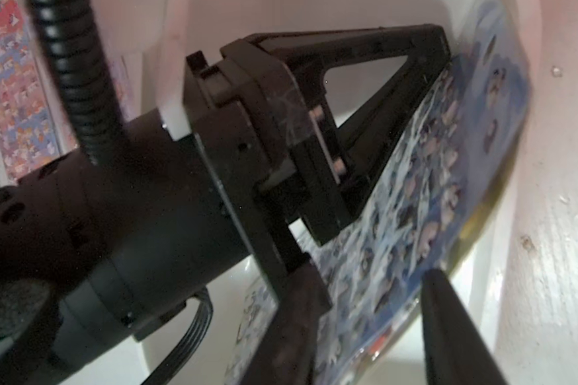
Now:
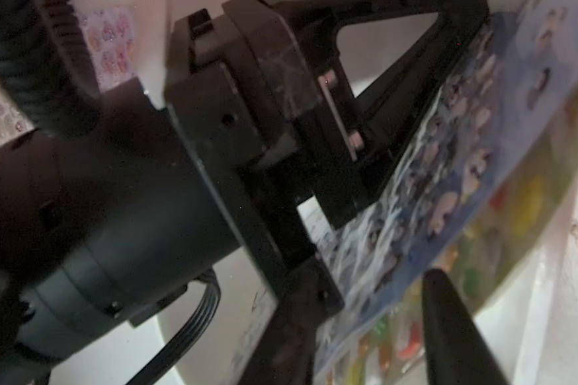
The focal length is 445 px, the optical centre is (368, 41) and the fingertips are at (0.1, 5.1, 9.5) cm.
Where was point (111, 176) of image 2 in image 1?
[130, 200]
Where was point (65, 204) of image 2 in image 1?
[91, 225]
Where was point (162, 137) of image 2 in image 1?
[176, 164]
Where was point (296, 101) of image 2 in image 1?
[296, 132]
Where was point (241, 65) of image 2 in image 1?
[253, 102]
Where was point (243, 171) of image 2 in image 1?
[253, 189]
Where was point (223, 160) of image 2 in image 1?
[237, 180]
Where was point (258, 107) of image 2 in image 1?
[267, 137]
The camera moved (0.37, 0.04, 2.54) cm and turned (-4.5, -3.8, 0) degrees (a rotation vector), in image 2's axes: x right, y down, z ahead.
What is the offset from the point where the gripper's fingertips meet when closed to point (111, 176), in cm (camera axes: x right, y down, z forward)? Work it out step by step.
Same point in image 1: (130, 200)
Lens distortion: small
Corrected for the turn = (130, 200) rotated by (4.5, 3.8, 0) degrees = (172, 157)
Shift in x = 172 − 111 = 61 px
Pixels from centre = 172 − 368 = -196 px
Depth = (focal length × move right − pixels from centre × move ahead) / shift = (445 × 0.37 − (-196) × 2.54) / 61 = (164.65 − (-497.84)) / 61 = 662.49 / 61 = 10.9 cm
Right of the camera ≈ -6.3 cm
Down from the camera ≈ 3.1 cm
From the fingertips = (right, down, depth) − fingertips = (-6.3, 3.1, 10.9) − (0.1, 5.1, 9.5) = (-6.4, -2.0, 1.4) cm
If I closed now, would that point be between the fingertips? no
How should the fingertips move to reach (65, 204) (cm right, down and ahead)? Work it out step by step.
Same point in image 1: (91, 225)
Lens distortion: small
Corrected for the turn = (91, 225) rotated by (4.5, 3.8, 0) degrees = (137, 179)
Shift in x = 137 − 65 = 72 px
Pixels from centre = 137 − 368 = -231 px
Depth = (focal length × move right − pixels from centre × move ahead) / shift = (445 × 0.37 − (-231) × 2.54) / 72 = (164.65 − (-586.74)) / 72 = 751.39 / 72 = 10.4 cm
Right of the camera ≈ -7.1 cm
Down from the camera ≈ 3.6 cm
From the fingertips = (right, down, depth) − fingertips = (-7.1, 3.6, 10.4) − (0.1, 5.1, 9.5) = (-7.2, -1.5, 0.9) cm
If I closed now, would that point be between the fingertips? no
